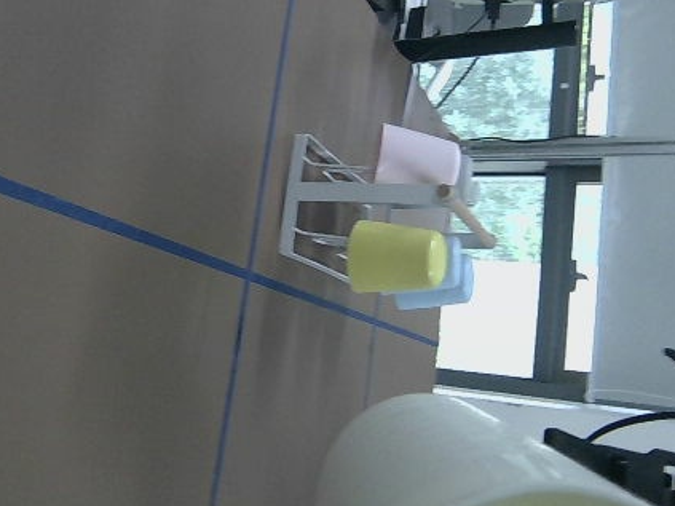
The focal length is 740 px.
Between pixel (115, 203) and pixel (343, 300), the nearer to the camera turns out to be pixel (115, 203).
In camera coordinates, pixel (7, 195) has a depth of 39.6cm.
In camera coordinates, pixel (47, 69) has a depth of 42.0cm.
